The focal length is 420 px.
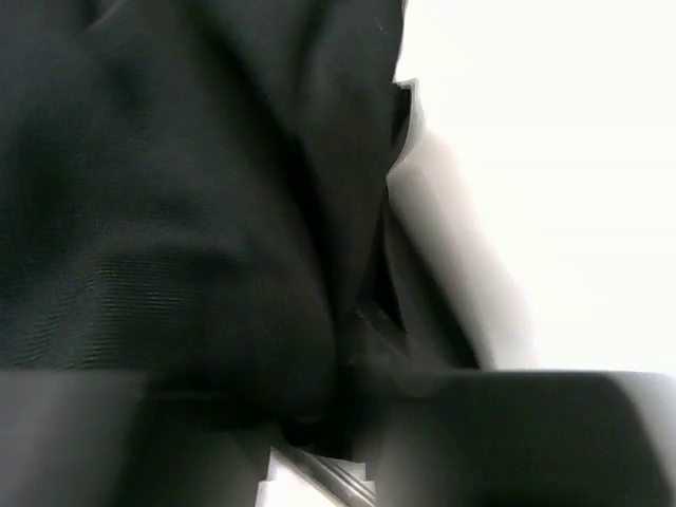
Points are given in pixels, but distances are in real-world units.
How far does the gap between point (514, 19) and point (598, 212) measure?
13.8 centimetres

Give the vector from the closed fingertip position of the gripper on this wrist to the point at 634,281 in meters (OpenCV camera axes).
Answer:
(0.195, -0.003, 0.111)

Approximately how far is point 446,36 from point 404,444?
12.04 inches

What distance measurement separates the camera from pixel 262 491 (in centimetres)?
8.9

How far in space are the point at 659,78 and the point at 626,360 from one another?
17.6cm

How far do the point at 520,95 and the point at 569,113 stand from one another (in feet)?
0.110

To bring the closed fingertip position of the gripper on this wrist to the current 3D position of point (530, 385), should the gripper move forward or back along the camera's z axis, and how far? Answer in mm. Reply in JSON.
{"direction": "back", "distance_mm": 116}

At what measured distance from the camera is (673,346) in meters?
0.257

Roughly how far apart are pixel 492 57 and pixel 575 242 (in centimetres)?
13.6

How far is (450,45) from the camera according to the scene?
287mm

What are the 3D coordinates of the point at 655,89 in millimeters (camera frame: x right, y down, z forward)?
(188, -101, 241)

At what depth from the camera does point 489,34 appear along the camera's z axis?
27.6 centimetres

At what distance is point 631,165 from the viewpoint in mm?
252

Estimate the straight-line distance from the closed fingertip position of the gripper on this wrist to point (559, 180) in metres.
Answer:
0.207

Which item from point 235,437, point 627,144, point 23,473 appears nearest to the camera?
point 23,473

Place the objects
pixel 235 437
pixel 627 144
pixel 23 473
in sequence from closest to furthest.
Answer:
pixel 23 473, pixel 235 437, pixel 627 144

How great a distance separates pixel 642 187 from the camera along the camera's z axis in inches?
9.88

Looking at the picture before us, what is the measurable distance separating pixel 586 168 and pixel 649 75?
0.060 metres

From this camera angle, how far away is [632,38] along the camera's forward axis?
0.242m

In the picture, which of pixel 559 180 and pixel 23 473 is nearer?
pixel 23 473

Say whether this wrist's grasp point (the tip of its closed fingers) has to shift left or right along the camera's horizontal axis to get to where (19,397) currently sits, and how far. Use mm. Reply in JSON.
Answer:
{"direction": "left", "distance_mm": 19}

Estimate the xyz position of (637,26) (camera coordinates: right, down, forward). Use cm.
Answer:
(17.6, -13.8, 24.1)

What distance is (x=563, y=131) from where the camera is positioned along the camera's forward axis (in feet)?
0.871

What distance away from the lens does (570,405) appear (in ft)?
0.107

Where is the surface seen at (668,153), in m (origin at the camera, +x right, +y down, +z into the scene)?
(0.197, -0.064, 0.243)

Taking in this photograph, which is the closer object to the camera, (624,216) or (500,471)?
(500,471)

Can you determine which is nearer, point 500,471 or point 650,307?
point 500,471
